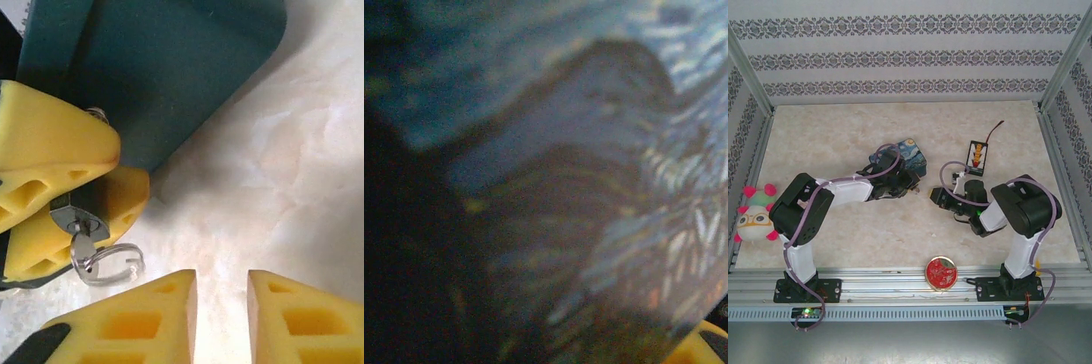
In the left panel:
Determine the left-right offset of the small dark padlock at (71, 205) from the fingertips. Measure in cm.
5.0 centimeters to the left.

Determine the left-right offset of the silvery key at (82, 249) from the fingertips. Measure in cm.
5.1 centimeters to the left.

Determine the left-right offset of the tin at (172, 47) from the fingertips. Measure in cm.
1.7 centimeters to the left.

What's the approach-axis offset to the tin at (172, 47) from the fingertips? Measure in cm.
About 5.1 centimeters.

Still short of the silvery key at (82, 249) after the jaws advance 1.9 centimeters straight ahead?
Yes.

